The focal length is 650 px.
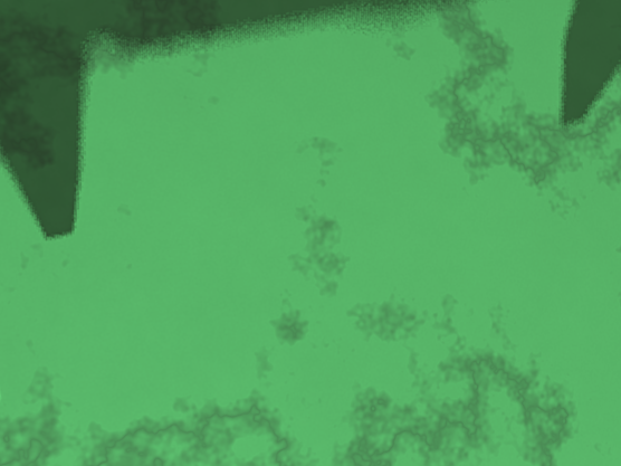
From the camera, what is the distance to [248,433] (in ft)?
0.497

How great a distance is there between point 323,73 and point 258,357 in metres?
0.070

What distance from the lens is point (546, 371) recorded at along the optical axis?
0.557ft

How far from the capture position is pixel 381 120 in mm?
163

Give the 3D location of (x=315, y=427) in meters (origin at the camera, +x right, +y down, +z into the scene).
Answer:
(0.001, 0.046, 0.155)

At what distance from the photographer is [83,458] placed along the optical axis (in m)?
0.143

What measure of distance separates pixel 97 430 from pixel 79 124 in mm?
68

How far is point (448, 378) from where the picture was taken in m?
0.163

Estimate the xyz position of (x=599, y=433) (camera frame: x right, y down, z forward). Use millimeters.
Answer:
(76, 52, 172)

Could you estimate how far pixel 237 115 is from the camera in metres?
0.155

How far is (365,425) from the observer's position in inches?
6.22

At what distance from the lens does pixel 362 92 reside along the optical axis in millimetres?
162

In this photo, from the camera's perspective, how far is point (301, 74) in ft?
0.522

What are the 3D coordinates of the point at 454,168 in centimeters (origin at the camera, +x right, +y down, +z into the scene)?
(3.6, -1.6, 16.7)
